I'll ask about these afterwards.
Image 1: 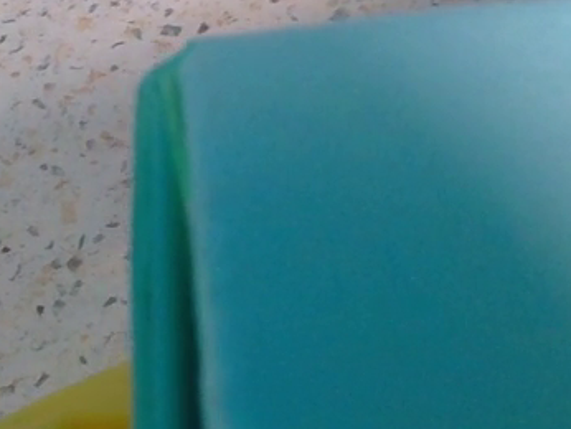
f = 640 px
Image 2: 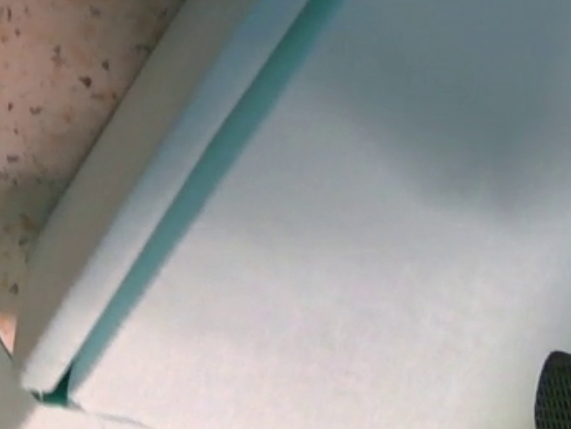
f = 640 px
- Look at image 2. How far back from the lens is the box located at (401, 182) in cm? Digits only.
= 10.8
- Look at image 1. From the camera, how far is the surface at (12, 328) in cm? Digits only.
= 13.3
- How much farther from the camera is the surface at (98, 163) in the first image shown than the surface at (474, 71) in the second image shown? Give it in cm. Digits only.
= 3.9
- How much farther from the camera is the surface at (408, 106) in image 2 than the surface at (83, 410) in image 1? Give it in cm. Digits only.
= 3.0
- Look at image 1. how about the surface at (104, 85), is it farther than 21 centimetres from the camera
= Nope.
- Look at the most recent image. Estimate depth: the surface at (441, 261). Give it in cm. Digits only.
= 11.9
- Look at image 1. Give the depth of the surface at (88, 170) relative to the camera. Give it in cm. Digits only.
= 14.1
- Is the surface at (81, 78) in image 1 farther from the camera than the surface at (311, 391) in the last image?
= Yep.
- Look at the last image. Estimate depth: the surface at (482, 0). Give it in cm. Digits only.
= 9.7
